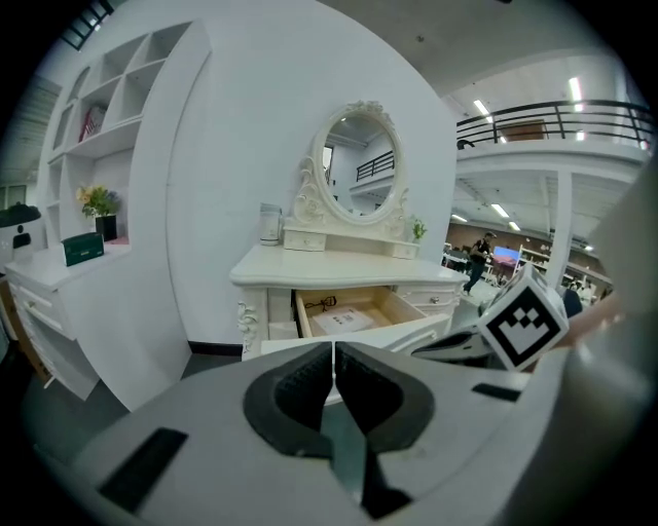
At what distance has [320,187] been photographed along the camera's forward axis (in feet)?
2.242

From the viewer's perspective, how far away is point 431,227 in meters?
1.011

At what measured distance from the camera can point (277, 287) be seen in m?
0.347

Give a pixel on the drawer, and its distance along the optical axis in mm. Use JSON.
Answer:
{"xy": [355, 312], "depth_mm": 481}

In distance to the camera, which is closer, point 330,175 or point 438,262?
point 330,175

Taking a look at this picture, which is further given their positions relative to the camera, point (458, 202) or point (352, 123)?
point (458, 202)

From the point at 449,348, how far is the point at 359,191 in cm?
82.6

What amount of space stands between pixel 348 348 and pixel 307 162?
0.764 metres

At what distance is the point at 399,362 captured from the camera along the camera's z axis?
0.070m

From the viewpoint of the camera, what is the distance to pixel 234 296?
756mm

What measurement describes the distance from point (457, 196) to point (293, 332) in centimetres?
546.0

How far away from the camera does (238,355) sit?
2.760ft

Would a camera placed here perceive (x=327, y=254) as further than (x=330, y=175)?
No

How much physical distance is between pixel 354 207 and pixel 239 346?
1.098 meters

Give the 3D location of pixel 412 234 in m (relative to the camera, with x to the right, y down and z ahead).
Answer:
(0.523, -0.183, 0.896)

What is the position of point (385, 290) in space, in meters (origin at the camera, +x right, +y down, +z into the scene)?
(0.197, 0.094, 0.528)

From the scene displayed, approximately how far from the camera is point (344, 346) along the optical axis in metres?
0.095

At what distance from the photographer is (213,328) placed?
29.84 inches
